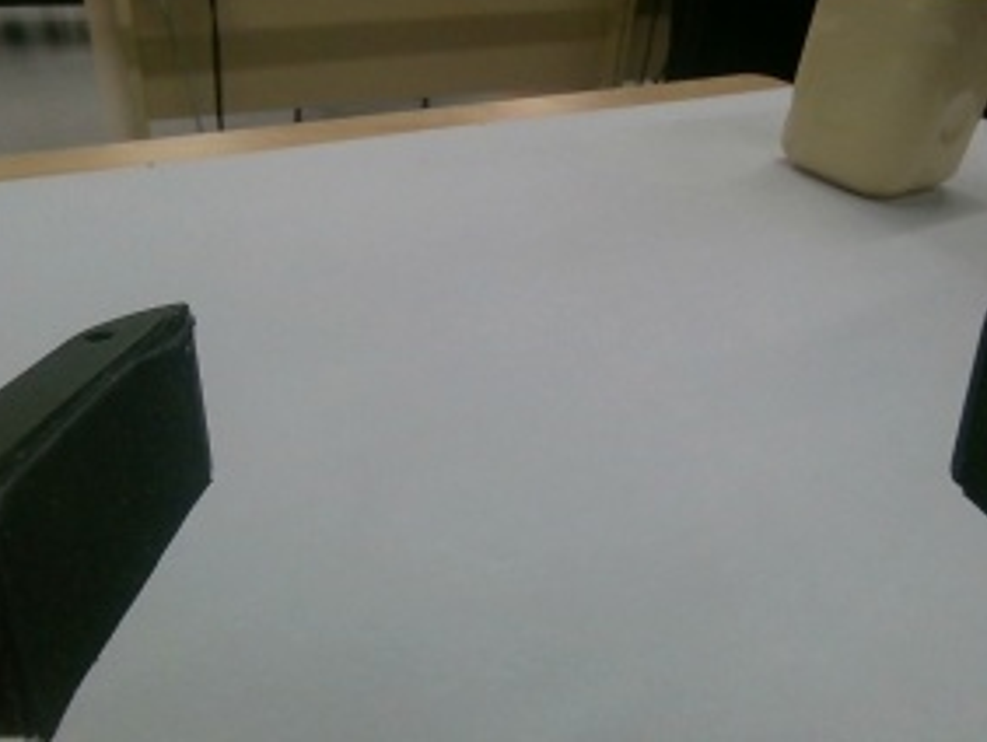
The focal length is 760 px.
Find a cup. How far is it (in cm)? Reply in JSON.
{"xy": [911, 36], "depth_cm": 37.9}
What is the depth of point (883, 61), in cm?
39.2
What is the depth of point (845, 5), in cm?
39.9
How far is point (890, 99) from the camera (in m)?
0.396
